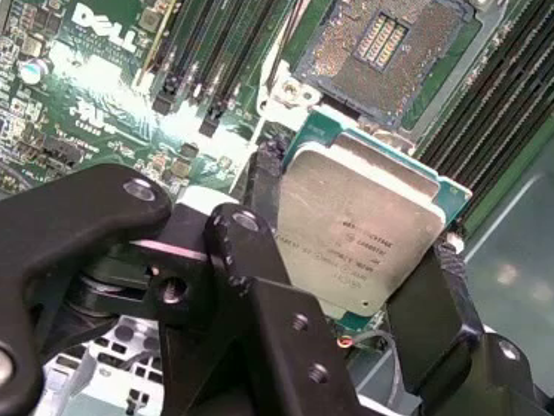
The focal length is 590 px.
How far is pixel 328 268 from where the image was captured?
0.155m

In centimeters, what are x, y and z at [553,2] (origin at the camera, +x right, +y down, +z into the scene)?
(11.1, -8.2, 23.7)

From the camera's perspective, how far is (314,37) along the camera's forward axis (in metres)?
0.243

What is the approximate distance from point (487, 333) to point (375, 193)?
43 mm

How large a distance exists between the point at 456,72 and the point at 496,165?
47 mm

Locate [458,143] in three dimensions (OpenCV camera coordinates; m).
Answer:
(0.081, -0.029, 0.263)

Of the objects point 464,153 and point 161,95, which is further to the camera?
point 464,153

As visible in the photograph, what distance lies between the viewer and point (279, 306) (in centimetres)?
8.9

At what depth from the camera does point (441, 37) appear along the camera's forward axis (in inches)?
9.54

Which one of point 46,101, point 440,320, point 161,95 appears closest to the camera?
point 440,320

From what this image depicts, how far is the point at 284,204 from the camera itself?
14.6cm

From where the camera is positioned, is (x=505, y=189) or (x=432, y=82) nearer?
(x=432, y=82)

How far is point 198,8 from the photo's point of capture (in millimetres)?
239

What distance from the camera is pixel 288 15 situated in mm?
240

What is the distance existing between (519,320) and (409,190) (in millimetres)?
116

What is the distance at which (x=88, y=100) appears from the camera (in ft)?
0.850

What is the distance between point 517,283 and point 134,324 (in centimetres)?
20.9

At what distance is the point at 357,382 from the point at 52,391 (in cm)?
16.1

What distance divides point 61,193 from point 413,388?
0.286 ft

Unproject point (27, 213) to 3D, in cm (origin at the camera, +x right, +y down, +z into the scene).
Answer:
(-3.7, 0.1, 8.9)

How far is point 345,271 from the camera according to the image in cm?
15.5

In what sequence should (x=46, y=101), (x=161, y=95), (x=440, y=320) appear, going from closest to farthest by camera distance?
(x=440, y=320) < (x=161, y=95) < (x=46, y=101)

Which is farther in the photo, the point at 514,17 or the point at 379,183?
the point at 514,17
